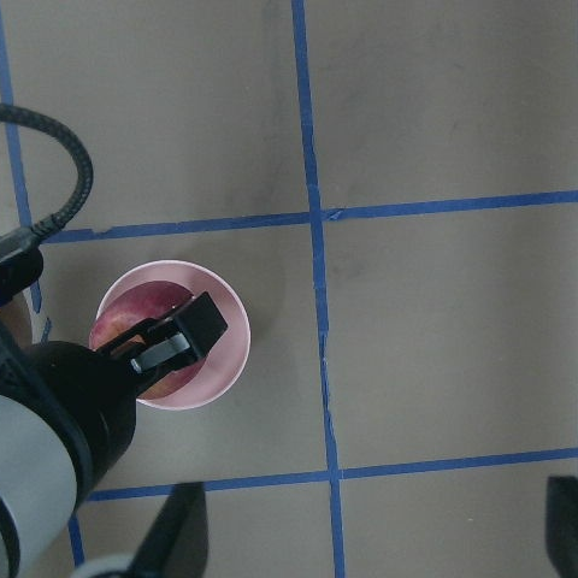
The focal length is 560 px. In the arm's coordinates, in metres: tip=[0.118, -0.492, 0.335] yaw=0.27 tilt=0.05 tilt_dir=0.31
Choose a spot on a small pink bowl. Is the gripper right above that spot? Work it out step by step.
Small pink bowl: pixel (225, 361)
Going straight down, the gripper lands at: (330, 317)
Gap right in the image ~ -0.090 m
Gap up in the image ~ -0.031 m
Image right, in the arm's axes = (cos(yaw), sin(yaw)) = (cos(0.27), sin(0.27)) = (0.964, 0.267)
Image up, in the arm's axes = (-sin(yaw), cos(yaw)) = (-0.267, 0.964)
Move = gap right * image right + gap up * image up = -0.090 * (0.964, 0.267) + (-0.031) * (-0.267, 0.964) = (-0.078, -0.054) m
Goal = tip + move = (0.118, -0.492) + (-0.078, -0.054) = (0.040, -0.546) m
Distance to move = sqrt((-0.078)**2 + (-0.054)**2) = 0.095 m
Lined up (within 0.02 m)? 0.095 >= 0.02, so no
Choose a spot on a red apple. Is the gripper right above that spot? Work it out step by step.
Red apple: pixel (153, 298)
Going straight down, the gripper lands at: (330, 317)
Gap right in the image ~ -0.135 m
Gap up in the image ~ 0.029 m
Image right, in the arm's axes = (cos(yaw), sin(yaw)) = (cos(0.27), sin(0.27)) = (0.964, 0.267)
Image up, in the arm's axes = (-sin(yaw), cos(yaw)) = (-0.267, 0.964)
Move = gap right * image right + gap up * image up = -0.135 * (0.964, 0.267) + 0.029 * (-0.267, 0.964) = (-0.138, -0.008) m
Goal = tip + move = (0.118, -0.492) + (-0.138, -0.008) = (-0.020, -0.500) m
Distance to move = sqrt((-0.138)**2 + (-0.008)**2) = 0.138 m
Lined up (within 0.02 m)? 0.138 >= 0.02, so no
